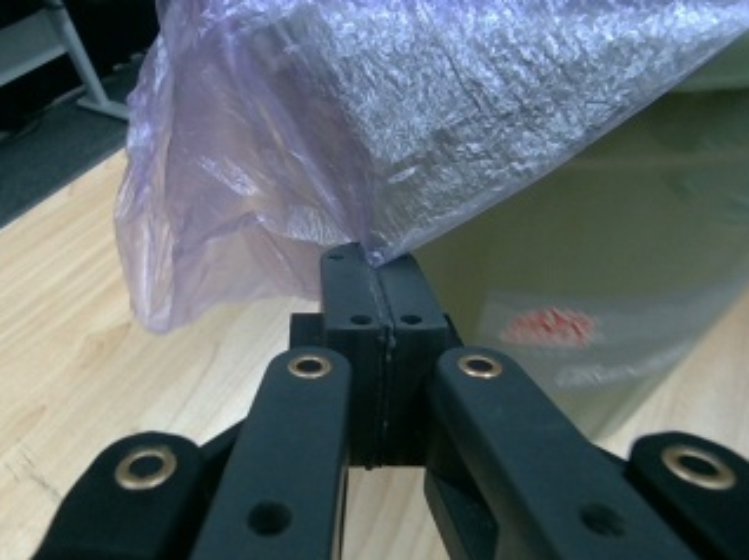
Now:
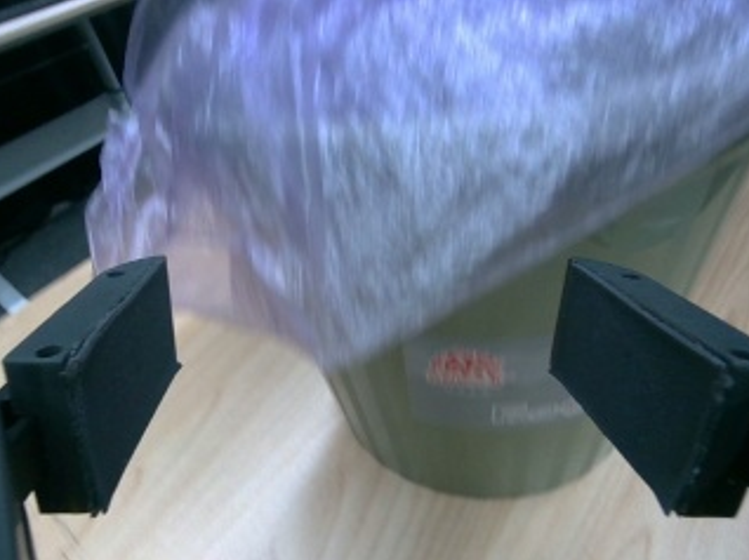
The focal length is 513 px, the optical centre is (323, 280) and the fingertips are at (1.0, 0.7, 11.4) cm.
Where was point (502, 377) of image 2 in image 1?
[591, 337]
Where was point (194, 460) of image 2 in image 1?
[195, 419]
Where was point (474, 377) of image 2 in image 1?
[558, 337]
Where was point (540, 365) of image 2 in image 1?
[632, 326]
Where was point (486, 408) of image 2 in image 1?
[555, 368]
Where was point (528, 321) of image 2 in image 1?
[617, 282]
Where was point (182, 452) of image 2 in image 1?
[181, 411]
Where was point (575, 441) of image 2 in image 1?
[625, 402]
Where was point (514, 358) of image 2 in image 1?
[608, 319]
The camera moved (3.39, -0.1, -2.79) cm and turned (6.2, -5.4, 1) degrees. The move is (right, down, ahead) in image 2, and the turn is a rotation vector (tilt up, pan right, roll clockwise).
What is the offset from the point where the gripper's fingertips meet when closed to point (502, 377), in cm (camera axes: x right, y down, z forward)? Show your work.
In image 1: (591, 337)
Lens distortion: small
Without the rotation = (591, 337) rotated by (-6.2, 5.4, -1) degrees = (663, 394)
Shift in x = 663 − 502 = 161 px
Pixels from centre = 663 − 323 = 340 px
Depth = (focal length × move right − pixels from centre × move ahead) ÷ shift = (513 × 3.39 − 340 × (-2.79)) ÷ 161 = (1739.07 − (-948.6)) ÷ 161 = 2687.67 ÷ 161 = 16.7 cm
Right of the camera = (x − centre x) × depth ÷ focal length = (502 − 323) × 16.7 ÷ 513 = 5.8 cm
Down from the camera = (y − centre y) × depth ÷ focal length = (377 − 280) × 16.7 ÷ 513 = 3.2 cm
Offset = (right, down, depth) − fingertips = (5.8, 3.2, 16.7) − (1.0, 0.7, 11.4) = (4.8, 2.5, 5.3) cm
Is that point where the fingertips would close? no
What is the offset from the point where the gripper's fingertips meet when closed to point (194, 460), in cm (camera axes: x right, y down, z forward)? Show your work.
In image 1: (195, 419)
Lens distortion: small
Without the rotation = (195, 419) rotated by (-6.2, 5.4, -1) degrees = (245, 479)
Shift in x = 245 − 194 = 51 px
Pixels from centre = 245 − 323 = -78 px
Depth = (focal length × move right − pixels from centre × move ahead) ÷ shift = (513 × 3.39 − (-78) × (-2.79)) ÷ 51 = (1739.07 − 217.62) ÷ 51 = 1521.45 ÷ 51 = 29.8 cm
Right of the camera = (x − centre x) × depth ÷ focal length = (194 − 323) × 29.8 ÷ 513 = -7.5 cm
Down from the camera = (y − centre y) × depth ÷ focal length = (460 − 280) × 29.8 ÷ 513 = 10.5 cm
Offset = (right, down, depth) − fingertips = (-7.5, 10.5, 29.8) − (1.0, 0.7, 11.4) = (-8.5, 9.8, 18.4) cm
Is that point where the fingertips would close? no
